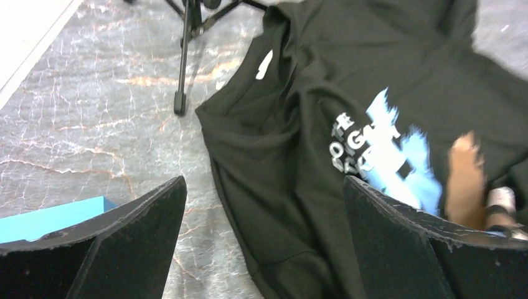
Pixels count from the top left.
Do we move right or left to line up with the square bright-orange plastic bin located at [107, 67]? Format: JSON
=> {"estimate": null}
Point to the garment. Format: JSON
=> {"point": [292, 169]}
